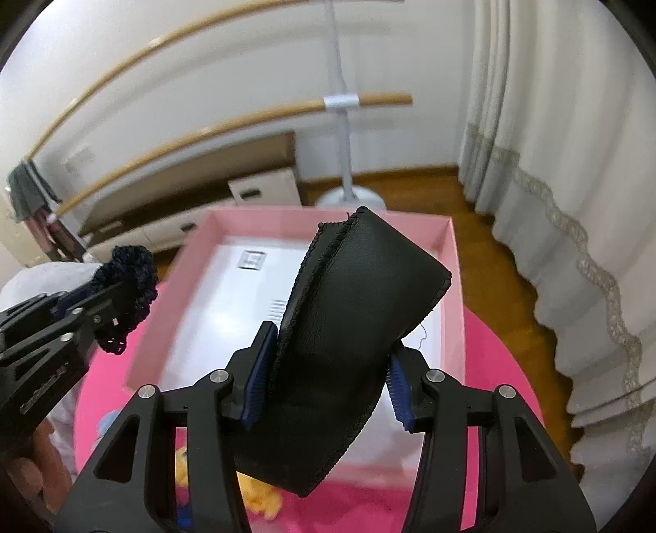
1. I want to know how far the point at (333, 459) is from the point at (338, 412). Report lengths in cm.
3.0
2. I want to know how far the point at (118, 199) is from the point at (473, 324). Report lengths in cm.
166.7
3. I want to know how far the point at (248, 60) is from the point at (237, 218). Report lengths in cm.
101.5
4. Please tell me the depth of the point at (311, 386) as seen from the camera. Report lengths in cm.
9.3
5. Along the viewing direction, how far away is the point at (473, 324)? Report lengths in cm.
21.0
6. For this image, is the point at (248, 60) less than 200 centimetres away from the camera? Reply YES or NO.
YES
